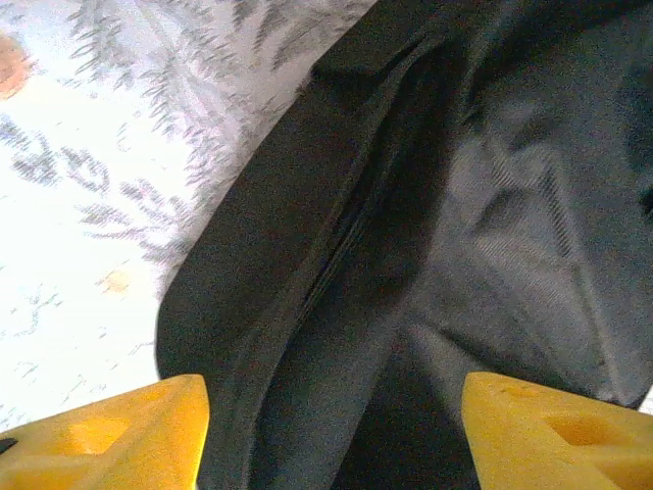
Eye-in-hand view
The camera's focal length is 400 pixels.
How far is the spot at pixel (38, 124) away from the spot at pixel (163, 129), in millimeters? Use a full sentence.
The segment joining the spot at pixel (38, 124) and the spot at pixel (163, 129) has a length of 51 mm.
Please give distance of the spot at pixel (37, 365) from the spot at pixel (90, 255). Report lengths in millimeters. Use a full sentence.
The spot at pixel (37, 365) and the spot at pixel (90, 255) are 60 mm apart.
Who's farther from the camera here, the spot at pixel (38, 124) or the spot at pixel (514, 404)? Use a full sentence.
Comparing the spot at pixel (38, 124) with the spot at pixel (514, 404), the object at greater depth is the spot at pixel (38, 124).
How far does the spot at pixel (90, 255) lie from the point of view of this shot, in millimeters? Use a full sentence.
In camera coordinates, the spot at pixel (90, 255) has a depth of 191 mm.
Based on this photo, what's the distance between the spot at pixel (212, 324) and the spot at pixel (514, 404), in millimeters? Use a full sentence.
The spot at pixel (212, 324) and the spot at pixel (514, 404) are 152 mm apart.
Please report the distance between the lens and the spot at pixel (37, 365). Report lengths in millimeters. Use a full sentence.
The estimated depth of the spot at pixel (37, 365) from the camera is 192 mm.
